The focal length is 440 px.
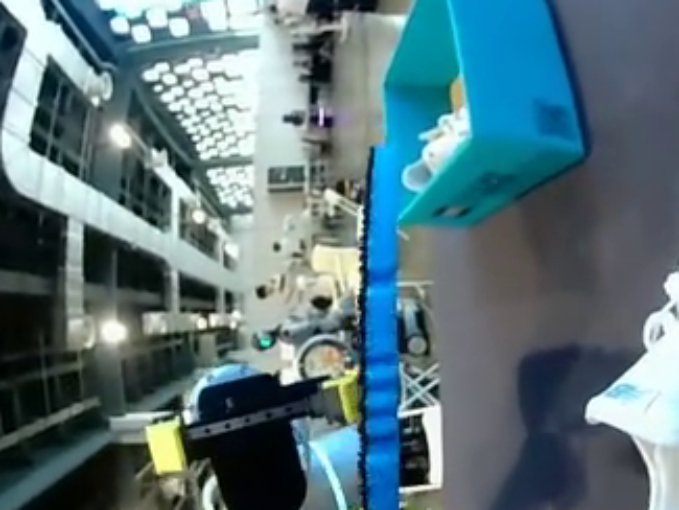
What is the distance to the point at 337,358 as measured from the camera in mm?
3386

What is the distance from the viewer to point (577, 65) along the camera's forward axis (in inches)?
16.74

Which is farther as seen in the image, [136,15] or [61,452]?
[136,15]

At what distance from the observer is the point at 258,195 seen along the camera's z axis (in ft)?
22.927

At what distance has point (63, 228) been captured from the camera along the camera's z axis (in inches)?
205.25

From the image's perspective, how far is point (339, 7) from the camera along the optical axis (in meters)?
5.305

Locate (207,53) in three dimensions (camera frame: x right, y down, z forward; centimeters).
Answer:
(-219.9, -341.8, 656.0)

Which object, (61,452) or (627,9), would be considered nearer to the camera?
(627,9)

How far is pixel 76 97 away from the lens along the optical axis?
5.412 metres

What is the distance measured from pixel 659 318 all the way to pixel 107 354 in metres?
6.978

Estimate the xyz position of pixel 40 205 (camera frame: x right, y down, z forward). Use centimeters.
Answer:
(-376.6, -83.0, 464.1)

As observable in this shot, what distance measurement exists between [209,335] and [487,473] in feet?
22.787

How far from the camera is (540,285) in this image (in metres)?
0.535

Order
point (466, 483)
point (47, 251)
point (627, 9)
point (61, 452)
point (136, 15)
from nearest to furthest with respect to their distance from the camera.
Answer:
point (627, 9) → point (466, 483) → point (61, 452) → point (47, 251) → point (136, 15)

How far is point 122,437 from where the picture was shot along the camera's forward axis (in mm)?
5507

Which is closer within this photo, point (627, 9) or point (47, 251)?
point (627, 9)

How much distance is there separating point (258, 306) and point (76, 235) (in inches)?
121.71

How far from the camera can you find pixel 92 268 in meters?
6.095

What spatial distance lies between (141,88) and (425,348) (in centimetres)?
655.0

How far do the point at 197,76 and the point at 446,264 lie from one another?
7.176 meters

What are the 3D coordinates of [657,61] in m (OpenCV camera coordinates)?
(0.276, -0.198, 0.300)

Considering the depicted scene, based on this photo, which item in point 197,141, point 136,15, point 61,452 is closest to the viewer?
point 61,452

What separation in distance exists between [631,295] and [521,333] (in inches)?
9.45
